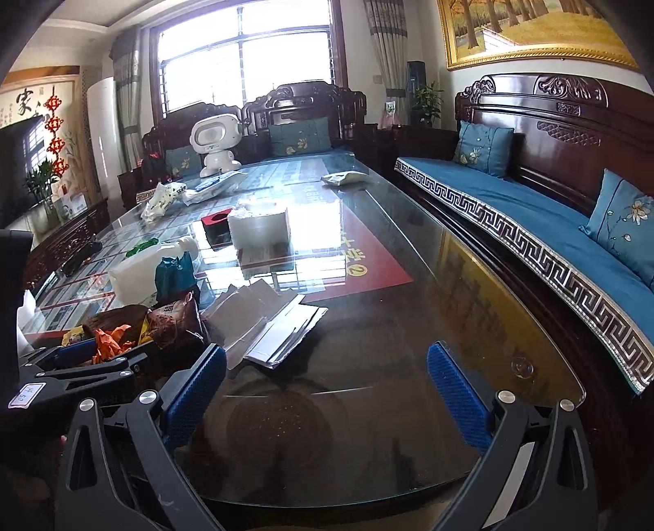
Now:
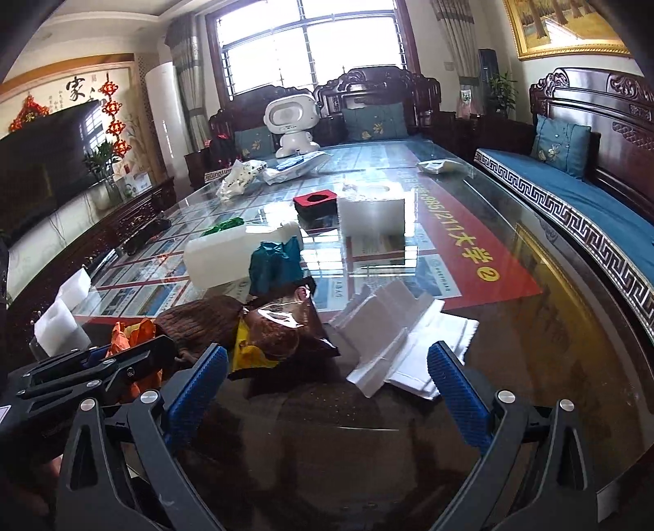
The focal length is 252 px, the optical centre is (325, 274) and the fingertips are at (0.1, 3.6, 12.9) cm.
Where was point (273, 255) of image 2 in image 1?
[170, 267]
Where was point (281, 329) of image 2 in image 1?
[166, 324]
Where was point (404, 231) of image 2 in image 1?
[287, 240]
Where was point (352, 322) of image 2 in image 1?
[216, 313]
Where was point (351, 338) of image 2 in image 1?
[217, 326]
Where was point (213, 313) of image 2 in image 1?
[125, 315]
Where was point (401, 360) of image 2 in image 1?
[257, 341]
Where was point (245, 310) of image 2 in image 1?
[148, 313]
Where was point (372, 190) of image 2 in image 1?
[261, 206]
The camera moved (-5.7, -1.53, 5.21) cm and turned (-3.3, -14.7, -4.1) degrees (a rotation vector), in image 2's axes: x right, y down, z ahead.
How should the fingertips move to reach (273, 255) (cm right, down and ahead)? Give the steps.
Same point in image 1: (170, 267)
Lens distortion: too large to triangulate
Depth ≈ 21.8 cm
Right of the camera = (x - centre x) × depth / focal length = (273 - 325) × 21.8 / 252 = -4.5 cm
Down from the camera = (y - centre y) × depth / focal length = (255 - 274) × 21.8 / 252 = -1.6 cm
Offset = (right, down, depth) - fingertips = (-4.5, -1.6, 21.8) - (0.1, 3.6, 12.9) = (-4.6, -5.2, 8.9) cm
Between the fingers? no
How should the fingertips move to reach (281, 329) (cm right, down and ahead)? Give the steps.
Same point in image 1: (166, 324)
Lens distortion: too large to triangulate
Depth ≈ 16.8 cm
Right of the camera = (x - centre x) × depth / focal length = (281 - 325) × 16.8 / 252 = -2.9 cm
Down from the camera = (y - centre y) × depth / focal length = (329 - 274) × 16.8 / 252 = 3.7 cm
Offset = (right, down, depth) - fingertips = (-2.9, 3.7, 16.8) - (0.1, 3.6, 12.9) = (-3.0, 0.1, 3.9) cm
Between the fingers? no
